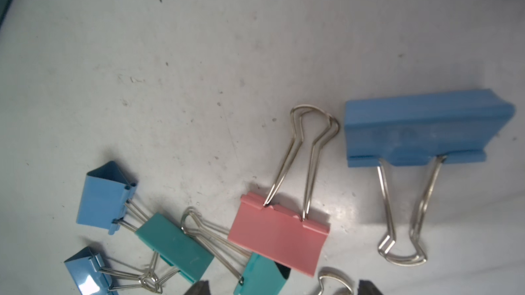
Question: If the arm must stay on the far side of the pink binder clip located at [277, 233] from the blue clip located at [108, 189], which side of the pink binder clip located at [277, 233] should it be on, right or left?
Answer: right

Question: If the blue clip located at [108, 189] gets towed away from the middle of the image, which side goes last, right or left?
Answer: right

